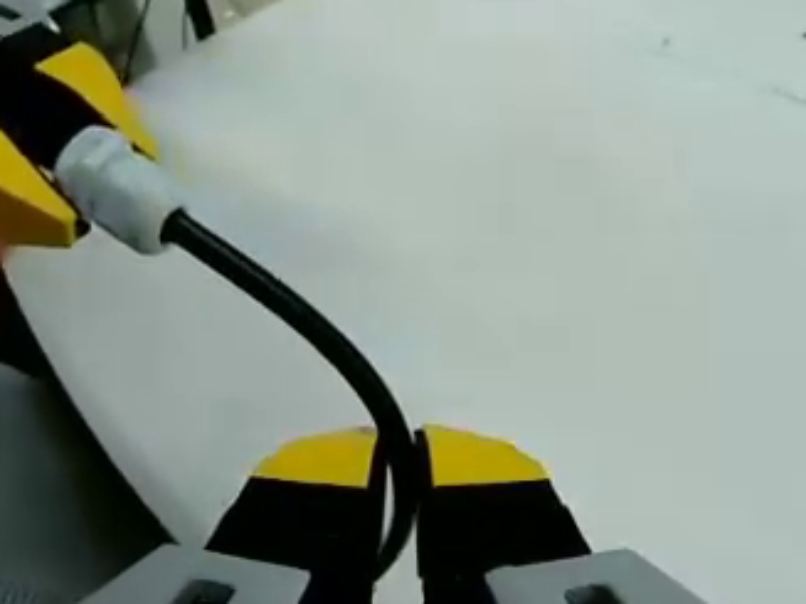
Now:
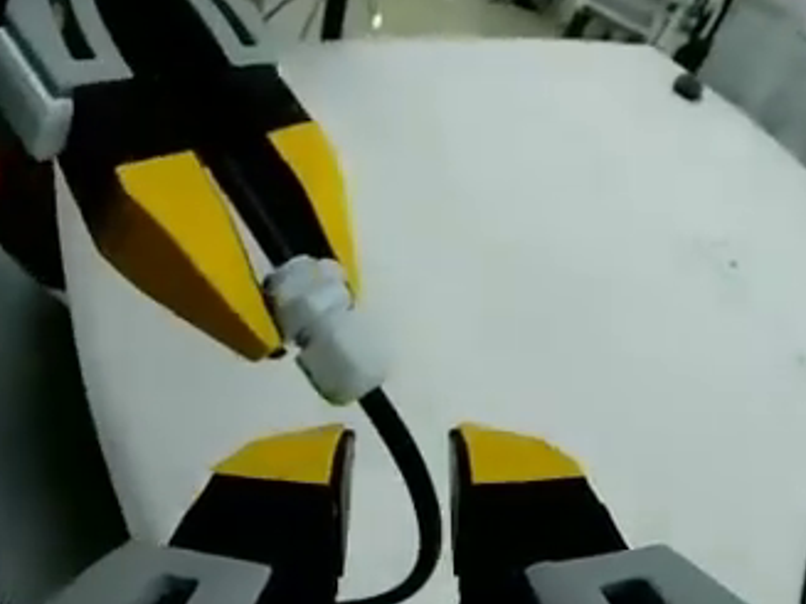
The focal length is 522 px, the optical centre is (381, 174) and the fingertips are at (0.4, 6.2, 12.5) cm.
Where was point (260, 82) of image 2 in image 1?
[27, 39]
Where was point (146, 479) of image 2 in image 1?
[179, 492]
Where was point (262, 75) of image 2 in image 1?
[30, 34]
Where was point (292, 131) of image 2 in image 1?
[58, 57]
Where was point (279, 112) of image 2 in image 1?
[46, 50]
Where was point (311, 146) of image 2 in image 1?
[81, 62]
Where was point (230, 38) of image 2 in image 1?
out of view
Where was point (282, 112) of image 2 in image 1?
[48, 49]
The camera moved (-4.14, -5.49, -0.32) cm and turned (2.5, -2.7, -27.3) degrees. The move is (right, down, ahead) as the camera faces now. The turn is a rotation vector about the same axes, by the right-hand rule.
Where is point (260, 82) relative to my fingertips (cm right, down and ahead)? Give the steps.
In image 1: (27, 39)
Lens distortion: too large to triangulate
Estimated depth ~ 13.2 cm
Right of the camera ~ -3.2 cm
Down from the camera ~ -2.4 cm
From the fingertips = (right, down, depth) - fingertips = (-3.2, -2.4, 13.2) - (0.4, 6.2, 12.5) = (-3.6, -8.6, 0.7) cm
Would the fingertips close on that exact spot? no
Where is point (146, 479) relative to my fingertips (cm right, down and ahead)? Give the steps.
In image 1: (179, 492)
Lens distortion: too large to triangulate
Estimated depth ~ 21.6 cm
Right of the camera ~ -12.1 cm
Down from the camera ~ 15.7 cm
From the fingertips = (right, down, depth) - fingertips = (-12.1, 15.7, 21.6) - (0.4, 6.2, 12.5) = (-12.5, 9.5, 9.1) cm
Would the fingertips close on that exact spot? no
